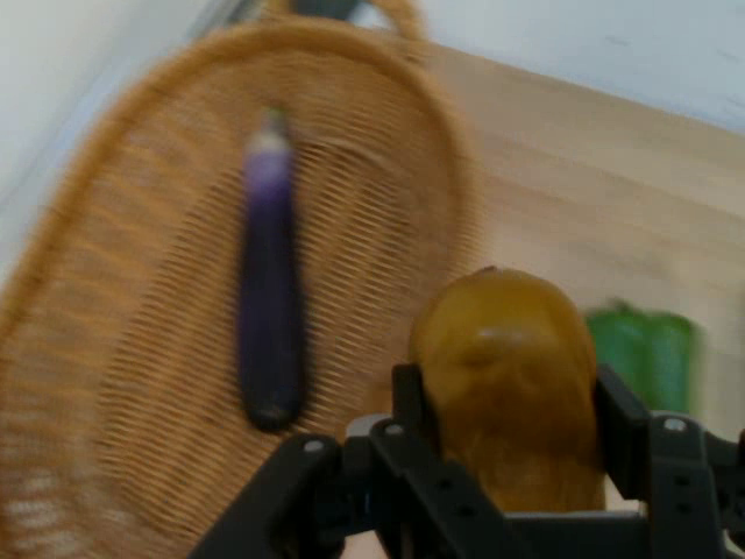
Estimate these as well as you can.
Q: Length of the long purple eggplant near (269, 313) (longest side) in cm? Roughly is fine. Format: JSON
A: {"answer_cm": 19}
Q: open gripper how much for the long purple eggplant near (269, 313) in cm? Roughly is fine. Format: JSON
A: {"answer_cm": 4}
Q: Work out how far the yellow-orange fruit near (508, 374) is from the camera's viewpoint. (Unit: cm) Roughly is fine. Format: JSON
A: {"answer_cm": 16}
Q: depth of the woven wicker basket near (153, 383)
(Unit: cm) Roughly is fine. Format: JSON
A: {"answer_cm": 44}
